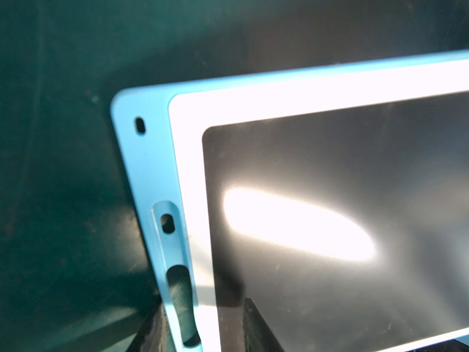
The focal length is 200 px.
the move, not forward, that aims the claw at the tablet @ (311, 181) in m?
0.042 meters to the right; 0.054 meters up.

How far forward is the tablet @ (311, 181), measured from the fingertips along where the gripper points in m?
0.009 meters.

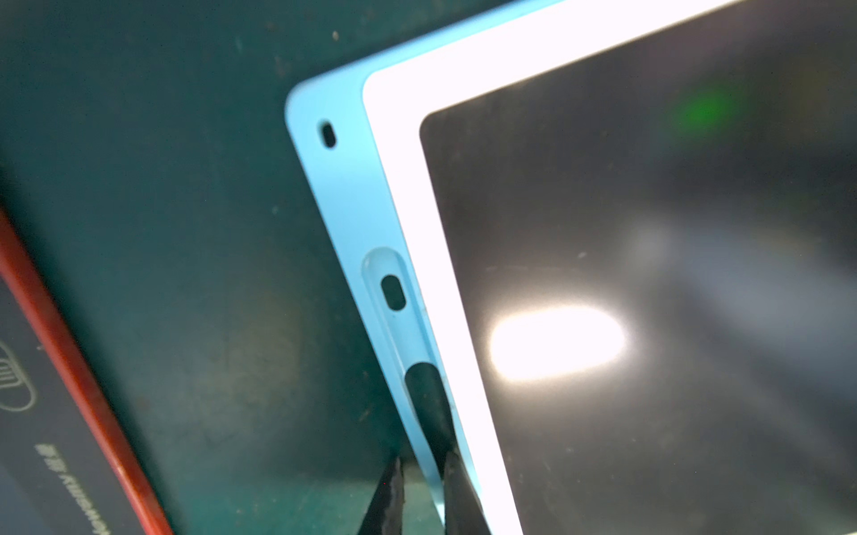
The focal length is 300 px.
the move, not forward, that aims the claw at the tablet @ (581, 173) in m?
0.035 meters to the right; 0.078 meters up.

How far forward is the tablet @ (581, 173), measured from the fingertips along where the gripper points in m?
0.008 meters.

